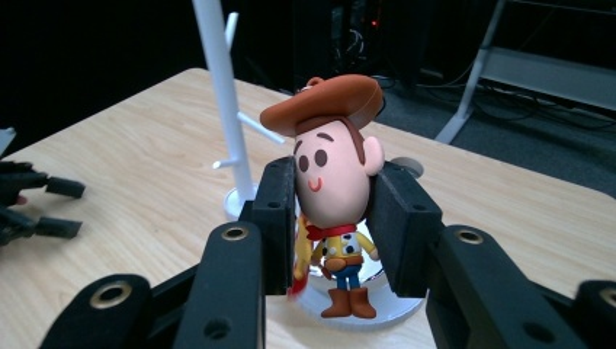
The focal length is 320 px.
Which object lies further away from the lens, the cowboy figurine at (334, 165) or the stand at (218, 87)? stand
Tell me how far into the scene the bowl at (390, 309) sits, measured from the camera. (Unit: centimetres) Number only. 28.8
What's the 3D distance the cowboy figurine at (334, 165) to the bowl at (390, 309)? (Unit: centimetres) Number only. 24.1
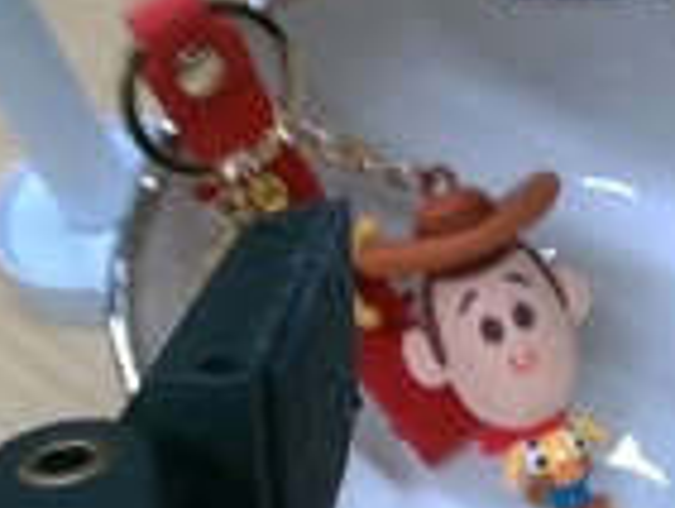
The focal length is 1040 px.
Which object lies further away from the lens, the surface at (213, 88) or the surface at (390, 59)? surface at (390, 59)
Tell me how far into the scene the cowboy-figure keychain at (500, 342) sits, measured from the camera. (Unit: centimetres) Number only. 18.3
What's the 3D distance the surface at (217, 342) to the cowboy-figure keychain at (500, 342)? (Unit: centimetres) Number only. 10.8
